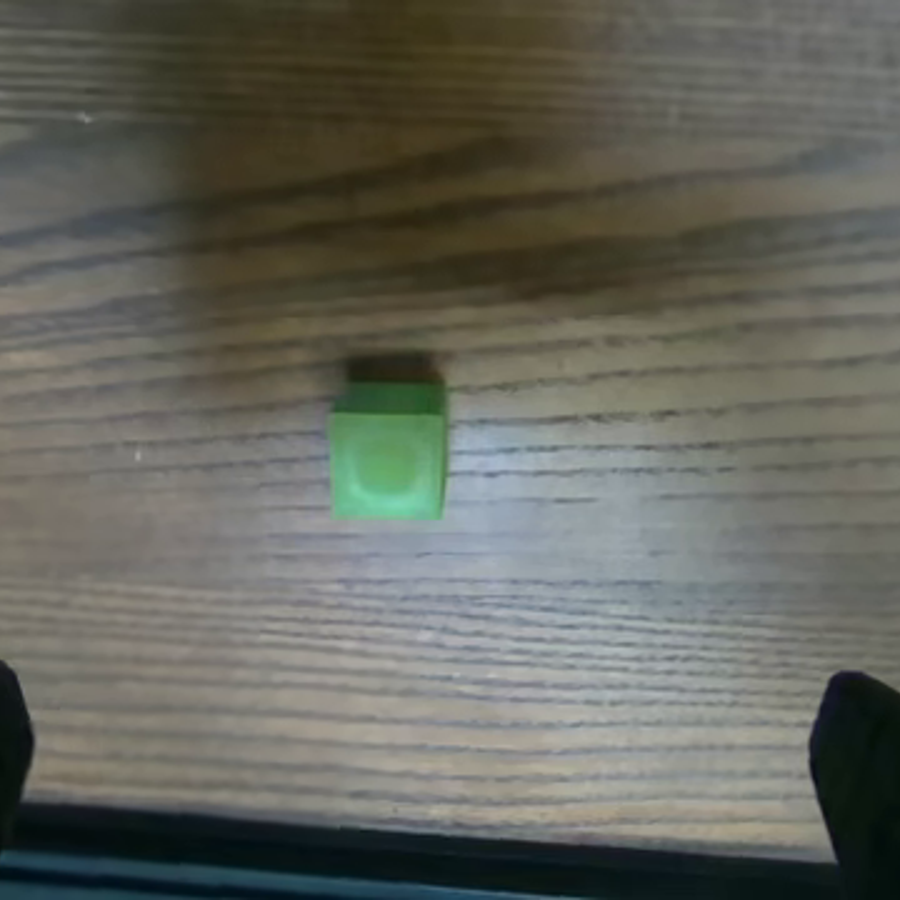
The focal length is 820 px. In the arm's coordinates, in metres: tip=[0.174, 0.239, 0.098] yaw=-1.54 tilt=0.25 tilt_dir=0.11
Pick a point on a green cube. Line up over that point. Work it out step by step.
Green cube: at (388, 416)
Going straight down, the gripper lands at: (465, 415)
Offset right in the picture ≈ -0.016 m
Offset up in the picture ≈ 0.007 m
Picture right, in the arm's axes = (cos(yaw), sin(yaw)) = (cos(-1.54), sin(-1.54)) = (0.031, -1.000)
Picture up, in the arm's axes = (-sin(yaw), cos(yaw)) = (1.000, 0.031)
Move = offset right × picture right + offset up × picture up = -0.016 × (0.031, -1.000) + 0.007 × (1.000, 0.031) = (0.007, 0.016) m
Goal = tip + move = (0.174, 0.239) + (0.007, 0.016) = (0.181, 0.255) m
Length of the move = √(0.007² + 0.016²) = 0.017 m
Already lined up (within 0.02 m)? 0.017 < 0.02, so yes
